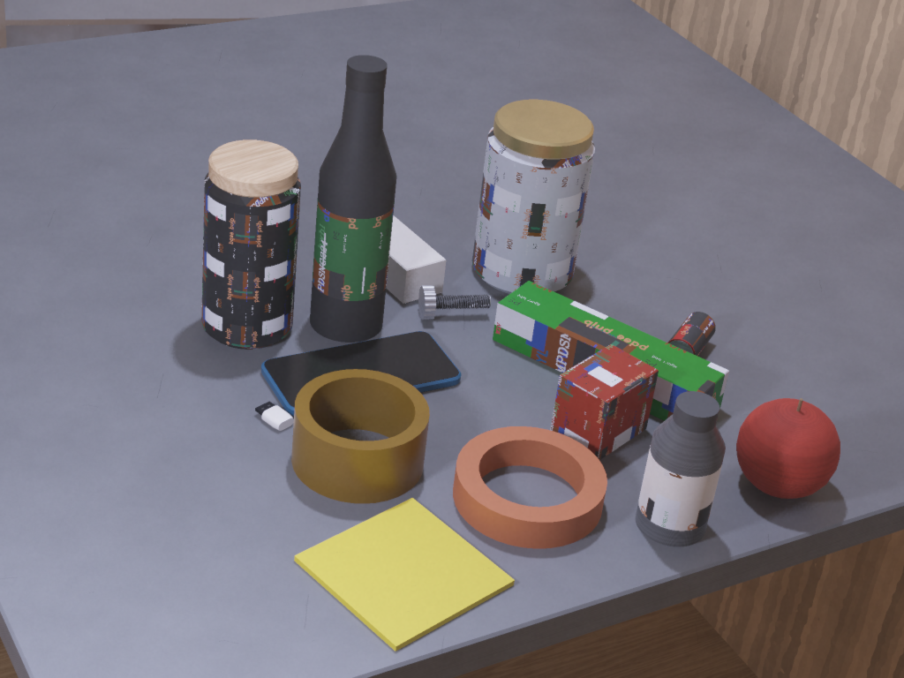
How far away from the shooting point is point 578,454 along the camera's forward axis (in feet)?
3.95

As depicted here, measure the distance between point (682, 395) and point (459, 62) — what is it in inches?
30.06

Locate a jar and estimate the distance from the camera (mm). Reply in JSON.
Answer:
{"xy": [250, 244], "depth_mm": 1252}

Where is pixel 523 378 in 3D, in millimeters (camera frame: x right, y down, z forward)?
(57, 31, 1319)

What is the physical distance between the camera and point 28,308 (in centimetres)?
132.9

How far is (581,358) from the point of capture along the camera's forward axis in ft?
4.30

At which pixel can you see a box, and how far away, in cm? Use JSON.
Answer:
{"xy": [605, 400], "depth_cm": 120.8}

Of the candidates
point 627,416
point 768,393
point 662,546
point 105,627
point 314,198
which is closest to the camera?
point 105,627

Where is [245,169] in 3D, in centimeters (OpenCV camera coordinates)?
(-15.4, -12.7, 123.9)

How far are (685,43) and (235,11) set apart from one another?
0.60 m

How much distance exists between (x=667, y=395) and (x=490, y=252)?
0.22m

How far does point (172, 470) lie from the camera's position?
1179 millimetres

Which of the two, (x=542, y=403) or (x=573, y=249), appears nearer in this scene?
(x=542, y=403)

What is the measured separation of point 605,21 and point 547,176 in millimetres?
644

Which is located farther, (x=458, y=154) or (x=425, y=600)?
(x=458, y=154)

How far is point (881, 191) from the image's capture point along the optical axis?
165.3 centimetres

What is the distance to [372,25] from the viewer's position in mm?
1861

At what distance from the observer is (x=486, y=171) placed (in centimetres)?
138.3

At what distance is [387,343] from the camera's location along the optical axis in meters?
1.32
